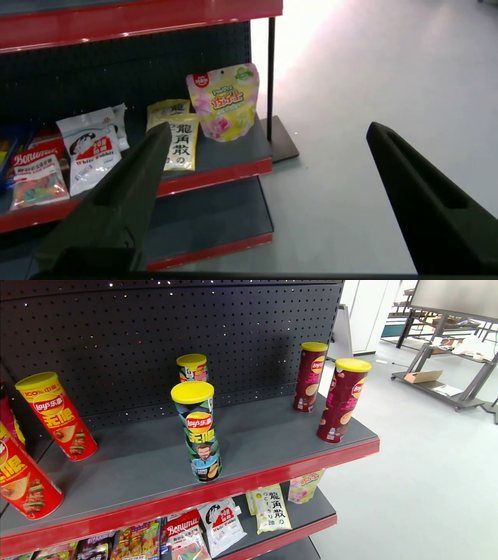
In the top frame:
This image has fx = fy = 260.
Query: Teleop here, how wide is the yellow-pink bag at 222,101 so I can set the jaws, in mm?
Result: about 159 millimeters
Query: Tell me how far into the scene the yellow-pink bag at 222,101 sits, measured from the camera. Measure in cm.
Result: about 63.2 centimeters
